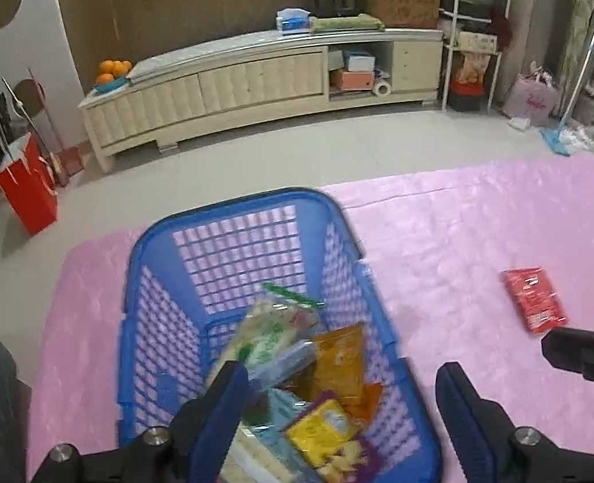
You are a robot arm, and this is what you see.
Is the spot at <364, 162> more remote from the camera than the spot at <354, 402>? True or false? True.
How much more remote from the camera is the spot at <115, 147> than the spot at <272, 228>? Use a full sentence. Behind the spot at <272, 228>, at a greater camera distance, sits the spot at <115, 147>, by 1.15 meters.
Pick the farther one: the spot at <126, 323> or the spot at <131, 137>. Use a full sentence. For the spot at <126, 323> versus the spot at <131, 137>, the deeper object is the spot at <131, 137>.
